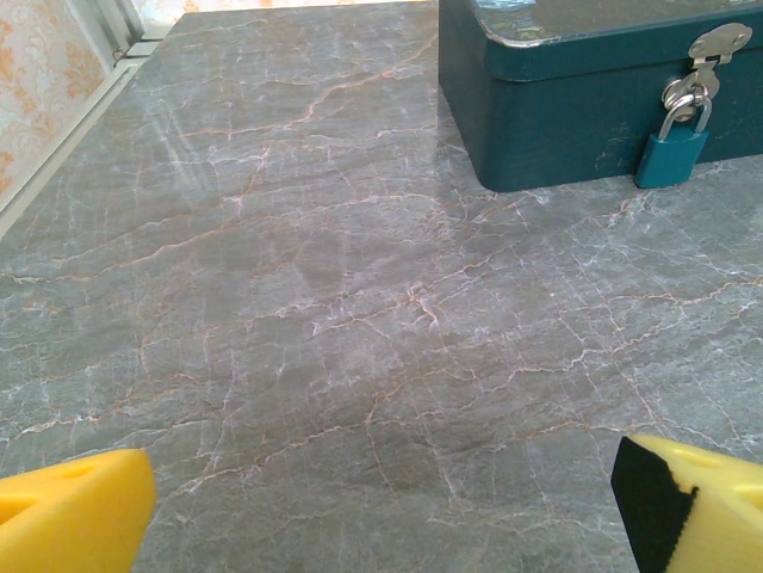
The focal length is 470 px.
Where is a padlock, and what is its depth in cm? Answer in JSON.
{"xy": [674, 149], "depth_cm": 20.9}
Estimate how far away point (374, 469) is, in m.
0.157
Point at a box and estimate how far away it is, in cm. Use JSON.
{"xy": [554, 84], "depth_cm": 18.7}
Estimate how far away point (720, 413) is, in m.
0.157
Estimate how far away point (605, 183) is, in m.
0.229
